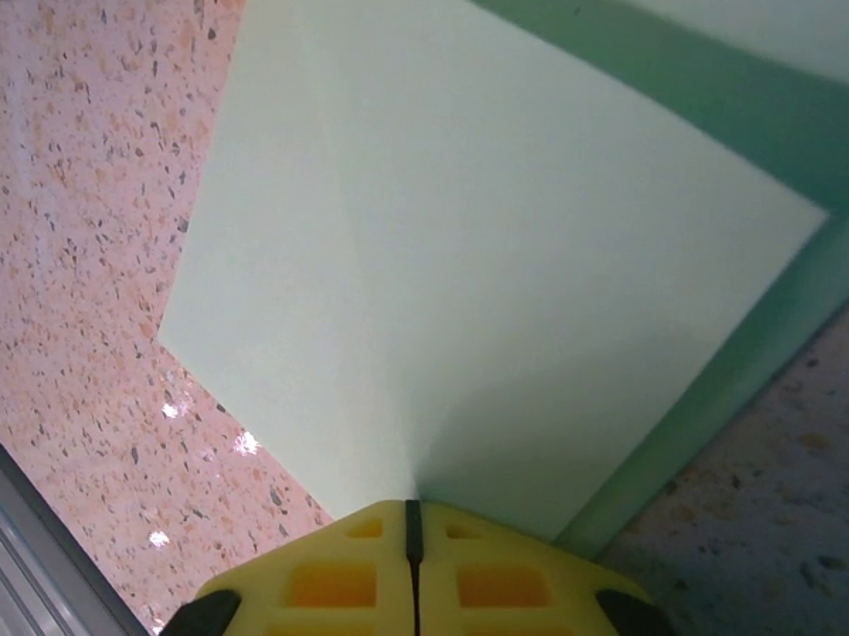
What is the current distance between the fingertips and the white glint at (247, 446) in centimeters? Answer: It measures 4.6 centimeters.
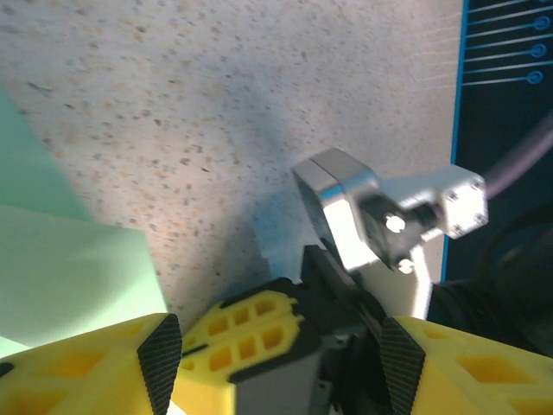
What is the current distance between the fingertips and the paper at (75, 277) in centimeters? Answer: It measures 8.1 centimeters.
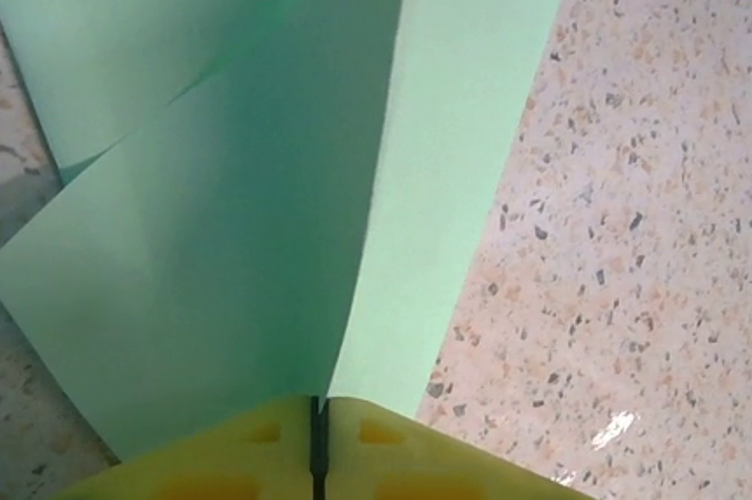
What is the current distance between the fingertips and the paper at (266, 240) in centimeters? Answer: It measures 2.8 centimeters.
